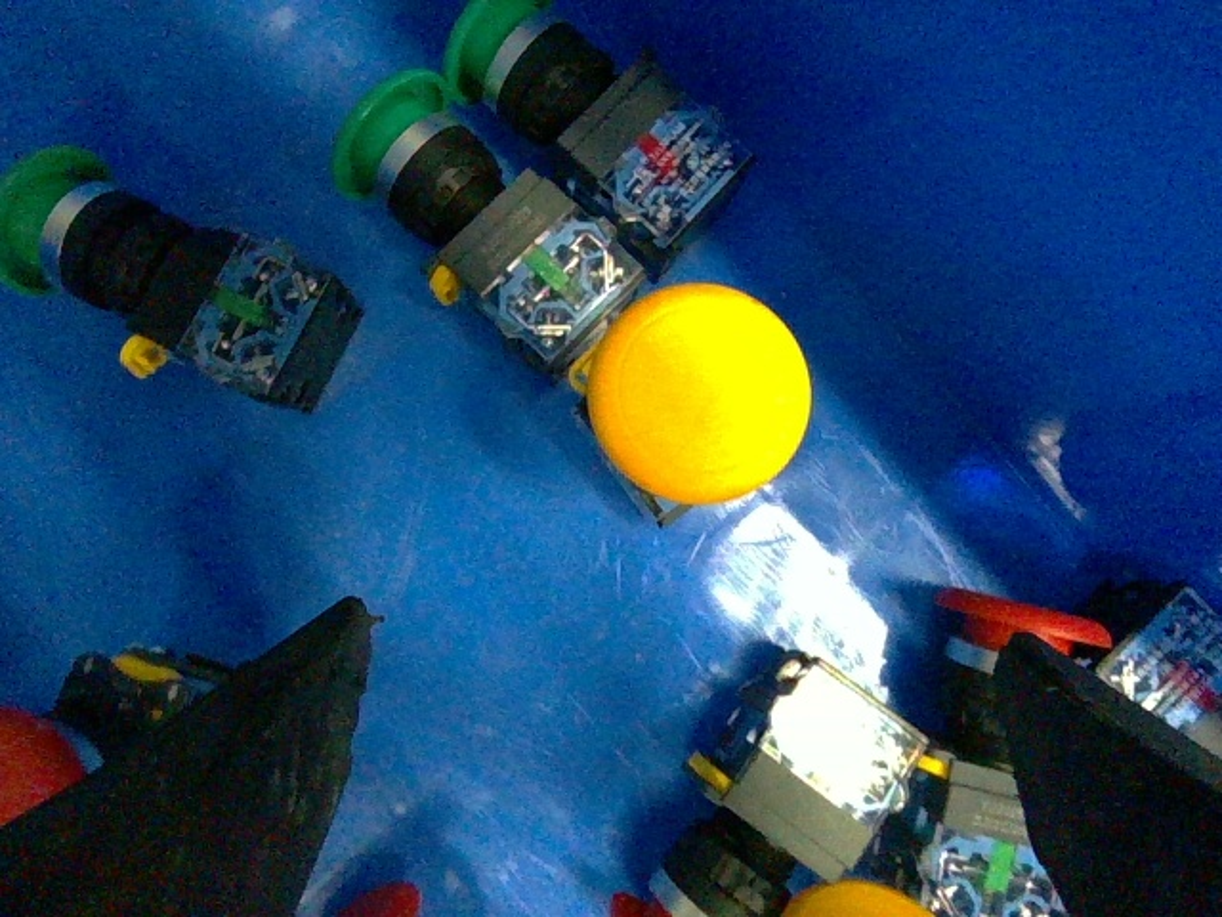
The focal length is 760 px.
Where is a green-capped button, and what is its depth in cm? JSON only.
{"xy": [411, 142], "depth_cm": 17.9}
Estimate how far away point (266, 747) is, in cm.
7.6
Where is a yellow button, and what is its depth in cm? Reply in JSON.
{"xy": [697, 394], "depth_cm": 12.4}
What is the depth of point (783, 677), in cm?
17.7
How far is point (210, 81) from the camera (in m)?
0.212
